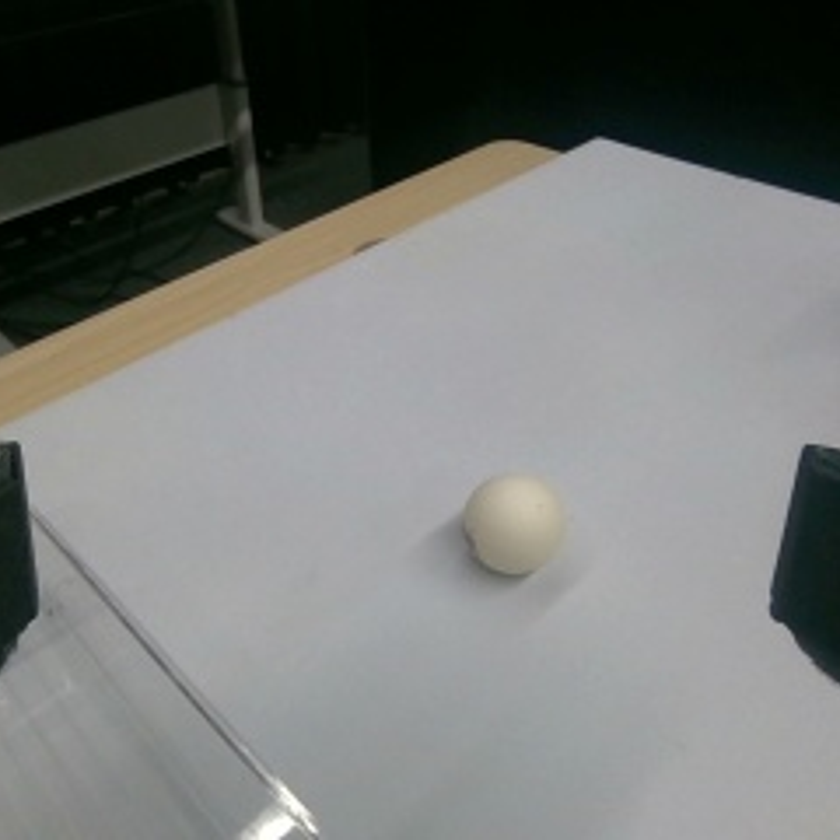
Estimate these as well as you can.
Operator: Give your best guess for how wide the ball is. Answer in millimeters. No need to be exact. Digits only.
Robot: 44
